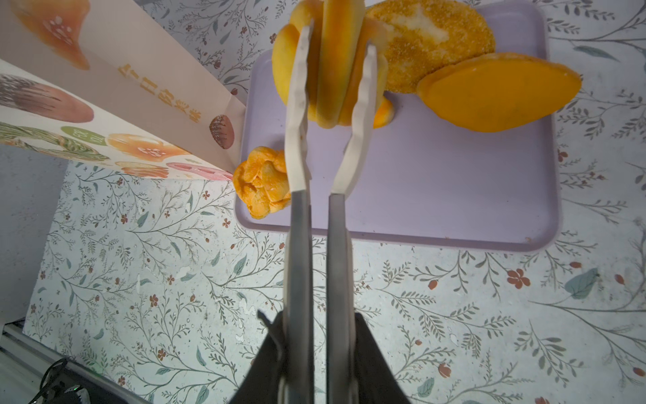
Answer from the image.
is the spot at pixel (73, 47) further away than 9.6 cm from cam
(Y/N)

Y

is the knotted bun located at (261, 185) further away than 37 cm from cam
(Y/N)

N

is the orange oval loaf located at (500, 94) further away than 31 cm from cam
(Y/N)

N

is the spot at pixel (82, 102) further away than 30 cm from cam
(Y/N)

N

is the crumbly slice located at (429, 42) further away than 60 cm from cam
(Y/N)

N

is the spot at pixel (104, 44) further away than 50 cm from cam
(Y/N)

N

